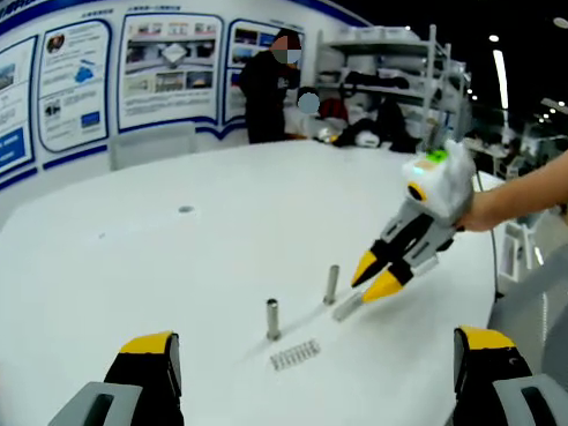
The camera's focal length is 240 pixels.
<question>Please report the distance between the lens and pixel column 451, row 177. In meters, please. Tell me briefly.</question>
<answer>Pixel column 451, row 177 sits 0.195 m from the camera.</answer>
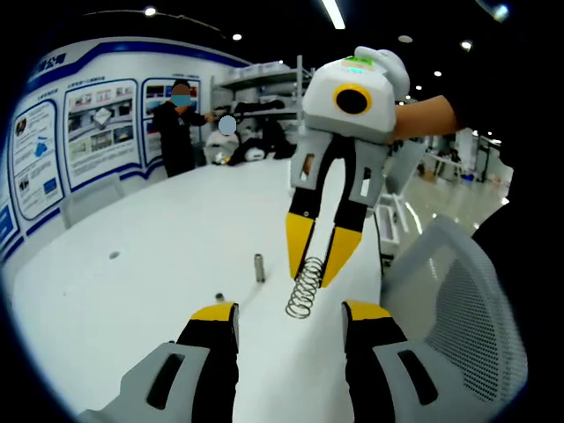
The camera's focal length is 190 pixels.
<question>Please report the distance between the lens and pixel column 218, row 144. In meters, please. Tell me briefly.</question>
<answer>Pixel column 218, row 144 sits 1.410 m from the camera.</answer>
